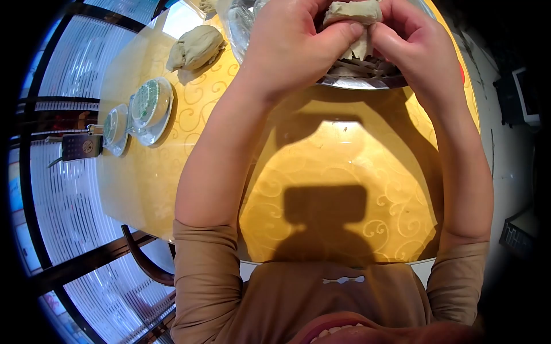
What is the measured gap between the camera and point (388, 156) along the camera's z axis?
0.673 ft

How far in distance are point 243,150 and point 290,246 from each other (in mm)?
174

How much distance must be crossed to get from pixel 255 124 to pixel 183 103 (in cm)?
23.1

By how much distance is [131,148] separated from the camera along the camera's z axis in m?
0.342

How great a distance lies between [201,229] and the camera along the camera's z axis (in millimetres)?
203

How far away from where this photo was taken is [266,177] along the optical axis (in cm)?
25.7

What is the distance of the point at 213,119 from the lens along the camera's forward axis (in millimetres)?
141

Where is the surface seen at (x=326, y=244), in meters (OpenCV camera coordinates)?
(0.074, 0.103, 0.242)

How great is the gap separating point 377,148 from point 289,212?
0.155 m

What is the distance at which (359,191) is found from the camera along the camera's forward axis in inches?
8.78

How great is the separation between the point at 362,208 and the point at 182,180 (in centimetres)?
23.6

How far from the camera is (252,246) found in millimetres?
277

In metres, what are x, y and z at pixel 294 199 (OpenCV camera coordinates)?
(0.025, 0.034, 0.248)

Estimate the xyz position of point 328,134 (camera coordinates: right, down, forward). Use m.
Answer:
(0.068, -0.054, 0.225)

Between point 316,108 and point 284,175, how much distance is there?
10.4 centimetres

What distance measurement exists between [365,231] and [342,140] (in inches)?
5.31

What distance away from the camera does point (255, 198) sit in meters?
0.264

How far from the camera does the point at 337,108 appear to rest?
0.712ft
